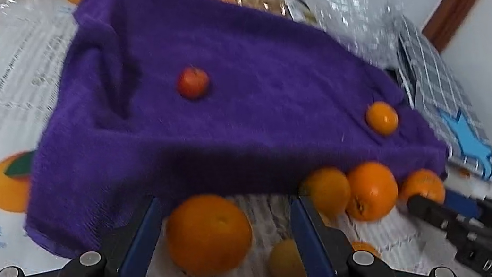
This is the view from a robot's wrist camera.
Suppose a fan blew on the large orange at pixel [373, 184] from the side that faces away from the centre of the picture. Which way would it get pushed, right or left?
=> left
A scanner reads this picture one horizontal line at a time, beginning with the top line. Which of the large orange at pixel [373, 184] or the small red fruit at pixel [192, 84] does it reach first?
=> the small red fruit
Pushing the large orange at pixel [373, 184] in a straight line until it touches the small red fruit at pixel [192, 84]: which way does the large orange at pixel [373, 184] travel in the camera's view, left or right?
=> left
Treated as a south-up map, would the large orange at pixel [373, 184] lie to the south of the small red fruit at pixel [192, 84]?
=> no
